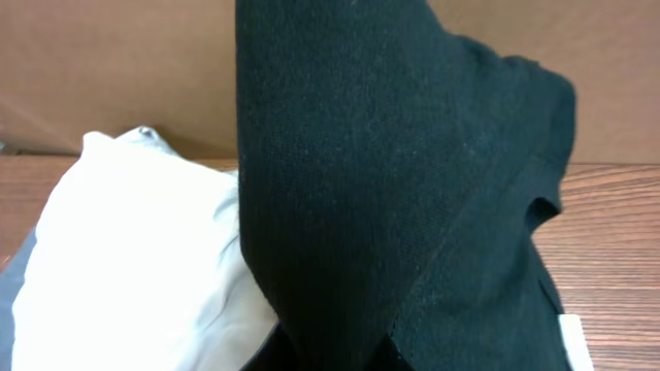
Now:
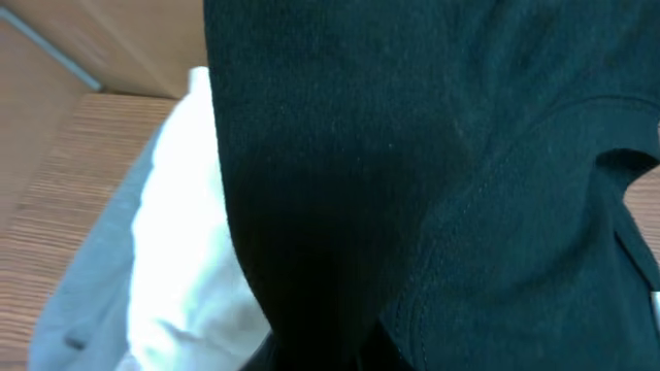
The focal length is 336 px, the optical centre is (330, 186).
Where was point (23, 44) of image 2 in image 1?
out of view
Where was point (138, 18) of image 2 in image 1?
[25, 85]
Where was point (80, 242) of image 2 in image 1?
out of view
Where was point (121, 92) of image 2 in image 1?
[25, 153]
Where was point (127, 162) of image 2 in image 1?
[30, 227]
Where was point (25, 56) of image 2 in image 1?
out of view
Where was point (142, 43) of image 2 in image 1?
[36, 108]
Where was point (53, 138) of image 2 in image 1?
out of view
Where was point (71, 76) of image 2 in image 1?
out of view
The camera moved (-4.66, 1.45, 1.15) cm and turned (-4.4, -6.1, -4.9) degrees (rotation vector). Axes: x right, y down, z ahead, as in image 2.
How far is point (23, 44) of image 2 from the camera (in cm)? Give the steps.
Match in image 1: out of view, so can't triangulate
Estimated depth ≈ 30.3 cm
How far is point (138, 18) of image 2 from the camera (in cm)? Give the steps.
Match in image 1: (25, 85)
Lens distortion: small
With the camera's turn undone = (25, 85) rotated by (4.4, 6.1, 4.9) degrees = (87, 43)
Parallax in x = 87 - 138 = -51 px
Pixels from centre = 87 - 330 = -243 px
Depth = (focal length · move right - pixels from centre · move ahead) / parallax = (336 · (-4.66) - (-243) · 1.15) / (-51) = (-1565.76 - (-279.45)) / (-51) = -1286.31 / (-51) = 25.2 cm
